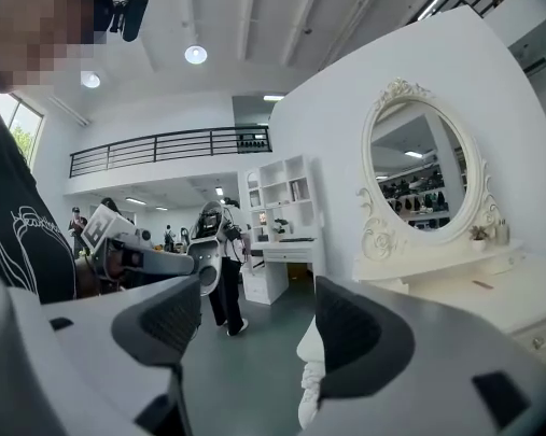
What's the range from the camera to point (181,177)?
(a) 18.6 feet (b) 11.2 feet
b
Which sits further from the lens, point (203,130) or point (333,86)?
(a) point (203,130) (b) point (333,86)
a
What's the range from the camera to point (151,181)?
(a) 5.5 feet (b) 20.3 feet (c) 10.6 feet
c
Need to know the nearer one: point (279,249) or point (140,120).
(a) point (279,249) (b) point (140,120)
a
Tell me how far into the scene point (268,204) sits, measured from the camera.
(a) 11.5 feet (b) 7.7 feet (c) 17.3 feet
b
